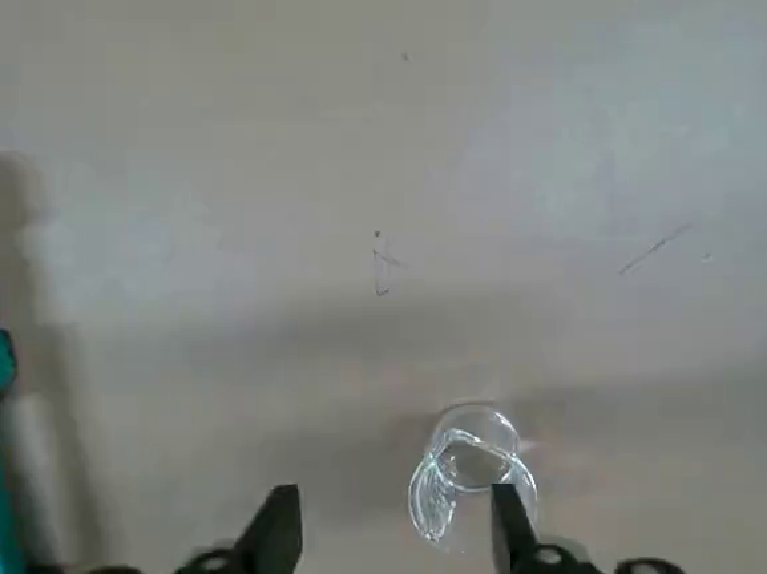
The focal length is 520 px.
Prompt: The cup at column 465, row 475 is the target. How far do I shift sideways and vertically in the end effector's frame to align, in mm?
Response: Right 27 mm, down 33 mm.

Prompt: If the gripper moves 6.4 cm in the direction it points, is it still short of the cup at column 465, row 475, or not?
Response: Yes.

